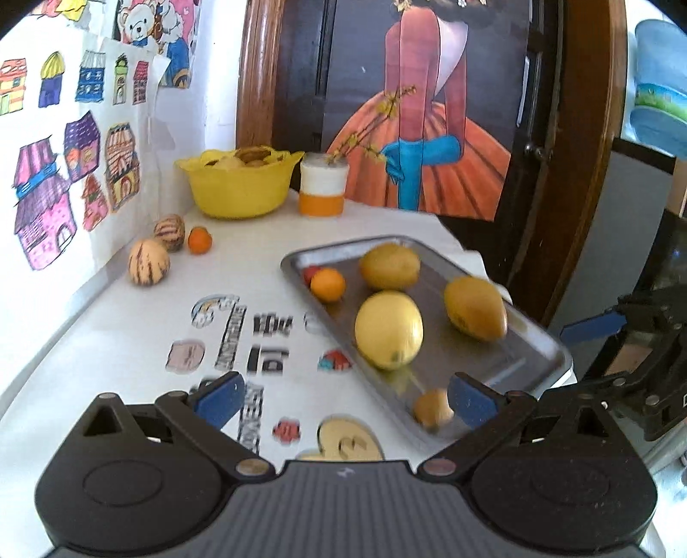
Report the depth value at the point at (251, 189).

0.447 m.

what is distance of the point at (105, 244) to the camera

0.276 m.

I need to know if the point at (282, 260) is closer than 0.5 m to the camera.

Yes.

